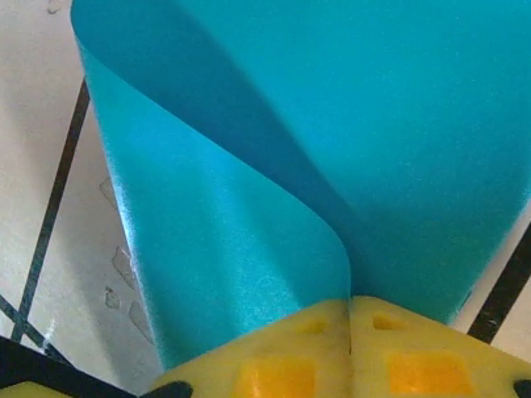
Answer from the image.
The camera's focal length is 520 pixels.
How far must the end effector travel sideways and vertically to aim directly at the curled sheet at (x=354, y=24)? Round it.
0 centimeters right, then 5 centimeters up.
Teleop check — nudging the hand 3 centimeters forward, would it still be short of the curled sheet at (x=354, y=24)?
No.
